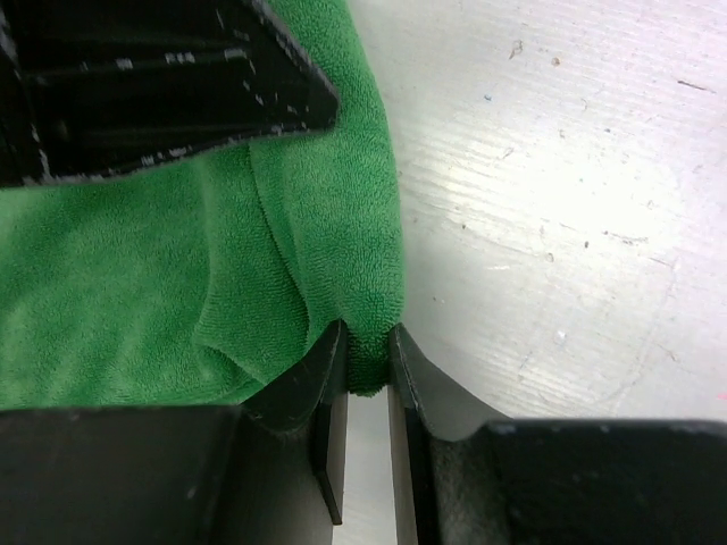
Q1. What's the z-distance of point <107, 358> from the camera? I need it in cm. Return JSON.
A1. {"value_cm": 18.5}

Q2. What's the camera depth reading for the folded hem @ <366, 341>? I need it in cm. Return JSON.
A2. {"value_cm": 13.9}

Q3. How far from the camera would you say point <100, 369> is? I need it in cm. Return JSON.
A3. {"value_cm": 18.5}

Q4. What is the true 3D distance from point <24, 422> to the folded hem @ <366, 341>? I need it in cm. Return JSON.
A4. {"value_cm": 10.8}

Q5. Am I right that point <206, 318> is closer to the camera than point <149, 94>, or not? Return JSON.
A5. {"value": false}

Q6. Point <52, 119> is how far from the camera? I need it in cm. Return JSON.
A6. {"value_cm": 8.9}

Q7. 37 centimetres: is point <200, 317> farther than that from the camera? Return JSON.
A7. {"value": false}

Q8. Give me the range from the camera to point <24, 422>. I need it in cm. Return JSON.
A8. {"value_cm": 3.4}

